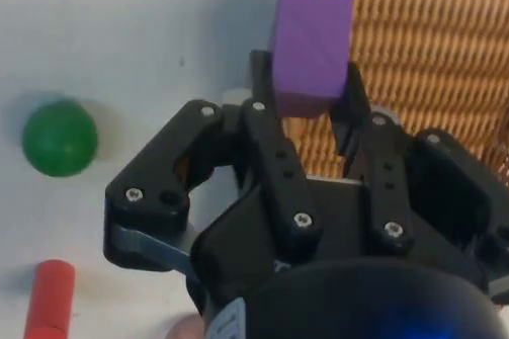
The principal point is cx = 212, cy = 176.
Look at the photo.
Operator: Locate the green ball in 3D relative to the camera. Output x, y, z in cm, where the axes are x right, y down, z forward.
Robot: [-8.4, -2.3, 34.1]
